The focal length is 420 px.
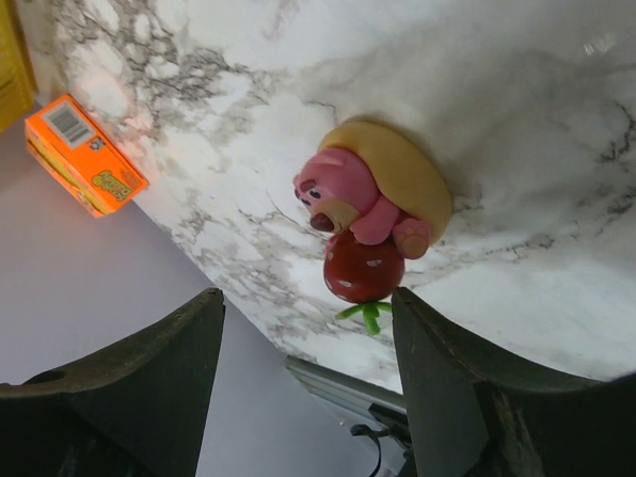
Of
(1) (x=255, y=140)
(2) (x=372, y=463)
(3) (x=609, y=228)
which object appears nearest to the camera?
(3) (x=609, y=228)

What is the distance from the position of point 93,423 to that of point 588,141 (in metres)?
0.132

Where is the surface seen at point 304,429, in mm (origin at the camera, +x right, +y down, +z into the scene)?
(-20, 294, 640)

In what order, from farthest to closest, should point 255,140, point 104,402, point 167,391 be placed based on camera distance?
point 255,140 → point 167,391 → point 104,402

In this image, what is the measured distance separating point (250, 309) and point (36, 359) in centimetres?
24.3

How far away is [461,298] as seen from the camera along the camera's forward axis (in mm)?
208

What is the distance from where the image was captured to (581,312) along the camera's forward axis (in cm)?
16.2

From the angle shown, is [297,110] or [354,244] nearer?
[354,244]

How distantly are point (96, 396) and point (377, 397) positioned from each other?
16.47 inches

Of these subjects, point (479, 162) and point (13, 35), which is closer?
point (479, 162)

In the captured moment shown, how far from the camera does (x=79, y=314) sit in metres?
0.494

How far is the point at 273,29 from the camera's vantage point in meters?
0.160

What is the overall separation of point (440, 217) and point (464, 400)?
0.313 ft

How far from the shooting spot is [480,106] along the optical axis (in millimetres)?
127

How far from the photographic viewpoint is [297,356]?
542 millimetres

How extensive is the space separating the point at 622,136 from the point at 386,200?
0.071 m

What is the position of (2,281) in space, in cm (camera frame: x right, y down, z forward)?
(-34.6, 4.7, 45.9)

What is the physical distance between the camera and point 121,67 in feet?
0.878

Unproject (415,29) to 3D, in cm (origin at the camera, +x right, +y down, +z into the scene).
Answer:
(2.9, -6.2, 12.3)

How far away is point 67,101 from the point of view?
0.369 metres

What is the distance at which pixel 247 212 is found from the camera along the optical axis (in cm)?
30.6

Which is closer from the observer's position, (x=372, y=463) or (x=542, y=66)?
(x=542, y=66)

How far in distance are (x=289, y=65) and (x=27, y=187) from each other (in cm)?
44.2
